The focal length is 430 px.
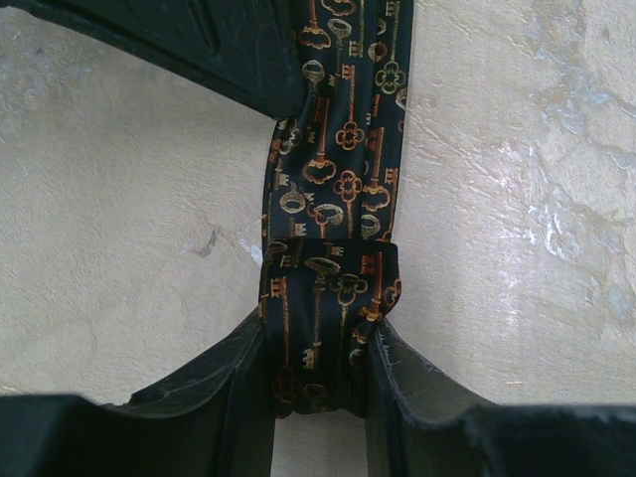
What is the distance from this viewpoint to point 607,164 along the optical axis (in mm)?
154

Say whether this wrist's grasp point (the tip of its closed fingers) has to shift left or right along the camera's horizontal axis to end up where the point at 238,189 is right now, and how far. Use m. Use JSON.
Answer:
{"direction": "left", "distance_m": 0.031}

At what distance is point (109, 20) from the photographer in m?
0.100

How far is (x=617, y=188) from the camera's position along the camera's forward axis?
152 mm

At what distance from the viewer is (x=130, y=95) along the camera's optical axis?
0.171 metres

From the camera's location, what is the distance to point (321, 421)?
150 millimetres

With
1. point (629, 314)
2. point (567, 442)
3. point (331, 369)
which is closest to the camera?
point (567, 442)

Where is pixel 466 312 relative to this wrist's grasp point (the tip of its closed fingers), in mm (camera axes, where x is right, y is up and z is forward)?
(52, -2, 3)

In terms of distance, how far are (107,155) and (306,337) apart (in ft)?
0.368

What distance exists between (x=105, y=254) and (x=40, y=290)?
27 millimetres

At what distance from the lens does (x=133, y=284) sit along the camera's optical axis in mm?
161

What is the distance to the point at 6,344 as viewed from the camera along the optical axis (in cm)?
16.2

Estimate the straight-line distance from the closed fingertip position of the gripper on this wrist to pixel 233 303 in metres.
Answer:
0.034

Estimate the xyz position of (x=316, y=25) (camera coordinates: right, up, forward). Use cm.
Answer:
(0.0, 7.7, 15.4)

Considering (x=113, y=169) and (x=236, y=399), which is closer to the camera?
(x=236, y=399)

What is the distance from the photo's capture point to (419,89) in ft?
0.534

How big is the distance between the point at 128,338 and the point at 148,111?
0.086 metres

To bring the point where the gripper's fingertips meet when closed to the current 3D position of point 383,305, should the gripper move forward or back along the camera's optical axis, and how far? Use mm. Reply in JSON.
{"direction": "back", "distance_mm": 36}

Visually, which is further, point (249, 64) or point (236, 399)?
point (249, 64)

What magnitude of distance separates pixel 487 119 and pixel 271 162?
3.27 inches

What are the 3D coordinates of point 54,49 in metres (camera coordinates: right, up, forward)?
(-0.105, 0.075, 0.176)

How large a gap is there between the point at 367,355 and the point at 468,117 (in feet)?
0.353

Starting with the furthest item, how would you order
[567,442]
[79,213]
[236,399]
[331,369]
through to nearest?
[79,213] > [331,369] > [236,399] > [567,442]

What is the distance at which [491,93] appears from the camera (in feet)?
0.527

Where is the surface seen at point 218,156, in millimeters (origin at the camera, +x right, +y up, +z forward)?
(-38, 31, 165)

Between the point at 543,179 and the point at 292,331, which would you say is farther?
the point at 543,179

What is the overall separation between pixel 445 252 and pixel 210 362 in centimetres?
9.6
